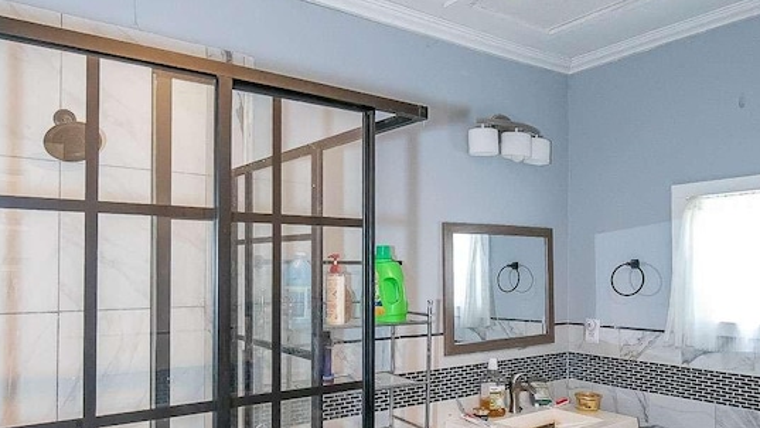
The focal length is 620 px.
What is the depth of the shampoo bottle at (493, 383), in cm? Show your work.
Edge pixels: (491, 357), (494, 417)
True size ≈ 26.8 cm
Apparent size = √((494 − 491)² + (417 − 357)²) = 60 px
Depth = focal length × true size ÷ apparent size = 620 × 26.8 ÷ 60 = 276.9 cm
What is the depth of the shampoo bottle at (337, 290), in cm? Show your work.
Edge pixels: (336, 254), (335, 327)
True size ≈ 17.9 cm
Apparent size = √((336 − 335)² + (327 − 254)²) = 73 px
Depth = focal length × true size ÷ apparent size = 620 × 17.9 ÷ 73 = 152.0 cm
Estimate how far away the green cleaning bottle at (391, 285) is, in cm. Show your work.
Edge pixels: (389, 245), (390, 326)
True size ≈ 29.7 cm
Apparent size = √((390 − 389)² + (326 − 245)²) = 81 px
Depth = focal length × true size ÷ apparent size = 620 × 29.7 ÷ 81 = 227.3 cm
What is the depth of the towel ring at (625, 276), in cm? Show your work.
Edge pixels: (630, 258), (630, 299)
True size ≈ 18.9 cm
Apparent size = 299 − 258 = 41 px
Depth = focal length × true size ÷ apparent size = 620 × 18.9 ÷ 41 = 285.8 cm
